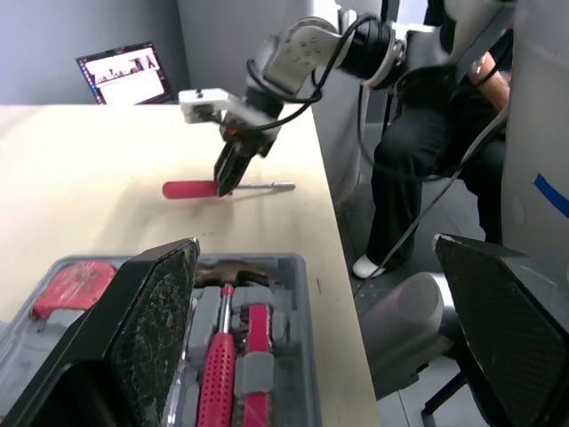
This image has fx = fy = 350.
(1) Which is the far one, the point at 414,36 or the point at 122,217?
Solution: point at 122,217
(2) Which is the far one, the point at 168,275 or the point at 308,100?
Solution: point at 308,100
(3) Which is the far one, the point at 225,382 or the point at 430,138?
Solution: point at 430,138
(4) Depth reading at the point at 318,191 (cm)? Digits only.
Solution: 47.2
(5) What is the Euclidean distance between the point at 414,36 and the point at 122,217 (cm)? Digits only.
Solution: 38.2
